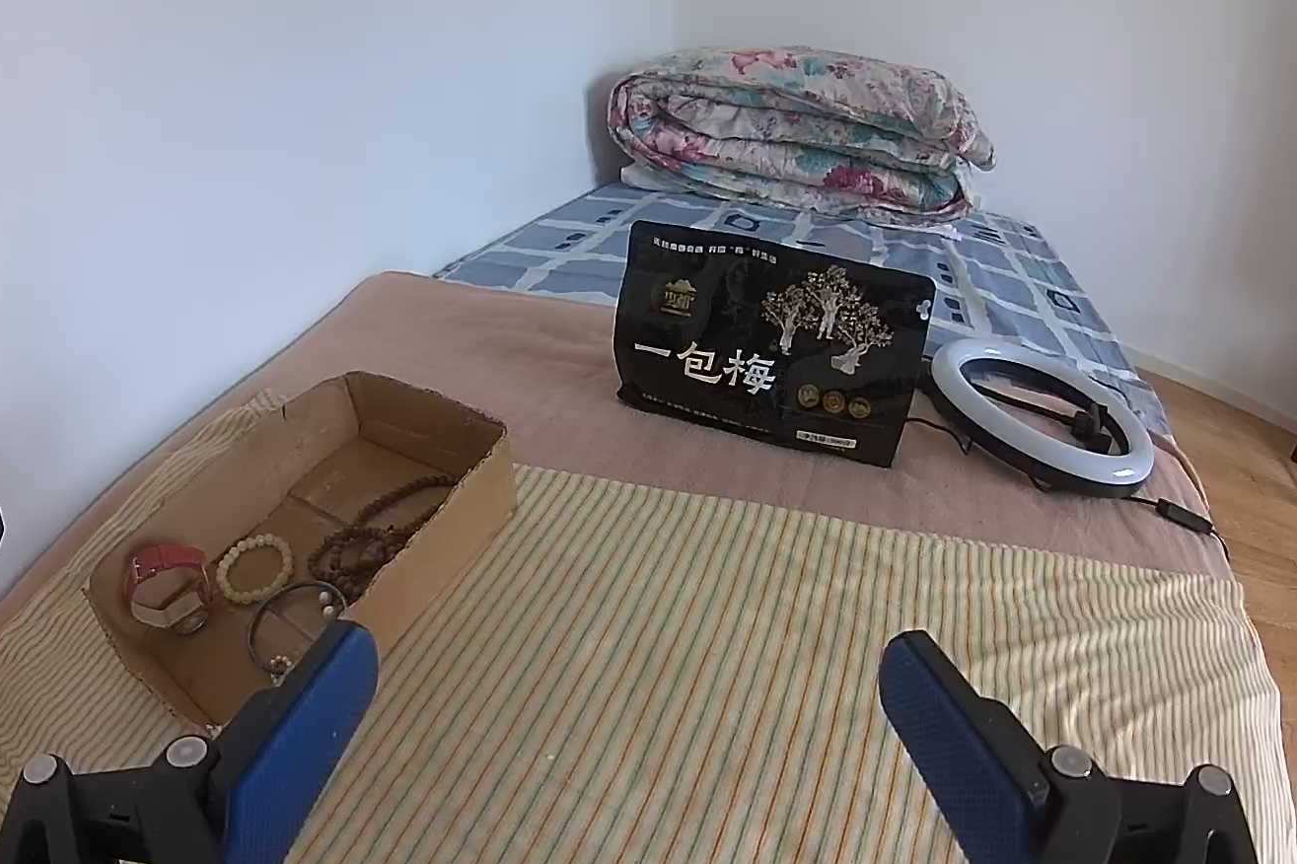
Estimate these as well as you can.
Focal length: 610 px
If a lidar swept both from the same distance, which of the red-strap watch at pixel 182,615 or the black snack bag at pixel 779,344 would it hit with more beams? the black snack bag
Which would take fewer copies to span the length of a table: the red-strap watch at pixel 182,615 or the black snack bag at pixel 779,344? the black snack bag
